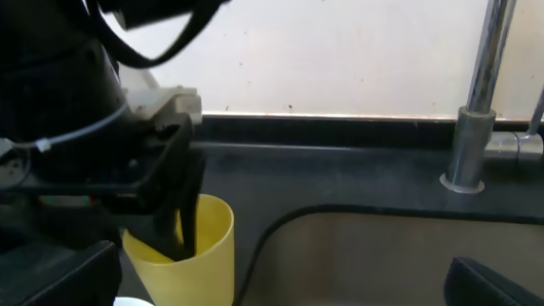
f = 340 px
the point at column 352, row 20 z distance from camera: 44.9 cm.
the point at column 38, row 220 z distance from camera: 17.4 cm.
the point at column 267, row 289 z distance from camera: 30.5 cm.
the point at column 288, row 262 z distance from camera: 33.2 cm.
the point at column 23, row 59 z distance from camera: 13.8 cm.
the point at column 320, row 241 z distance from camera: 35.1 cm.
